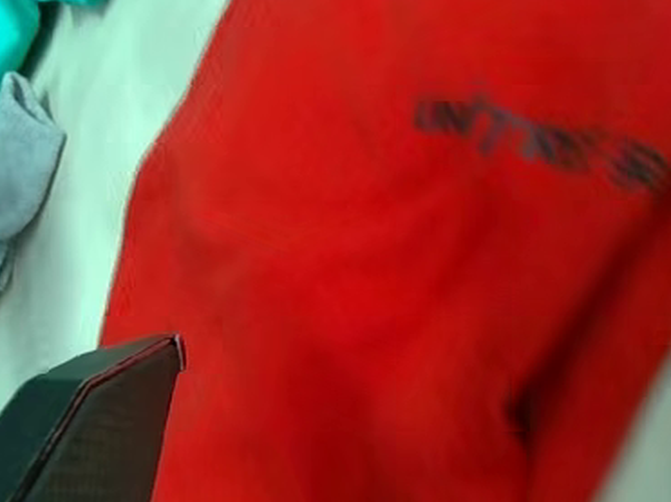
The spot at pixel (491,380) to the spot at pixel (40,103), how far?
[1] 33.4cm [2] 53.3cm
[1]
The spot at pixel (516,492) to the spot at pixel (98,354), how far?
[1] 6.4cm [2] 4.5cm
[1]
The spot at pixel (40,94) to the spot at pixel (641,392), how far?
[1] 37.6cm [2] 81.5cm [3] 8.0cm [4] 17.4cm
[1]
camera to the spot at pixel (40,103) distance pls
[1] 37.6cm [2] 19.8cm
[1]
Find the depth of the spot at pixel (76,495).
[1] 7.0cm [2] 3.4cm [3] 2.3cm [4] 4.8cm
[1]
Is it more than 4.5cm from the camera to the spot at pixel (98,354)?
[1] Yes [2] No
[1]
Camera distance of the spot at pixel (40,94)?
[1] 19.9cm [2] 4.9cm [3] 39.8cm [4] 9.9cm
[3]
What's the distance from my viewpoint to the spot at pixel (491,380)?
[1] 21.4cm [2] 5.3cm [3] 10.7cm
[3]
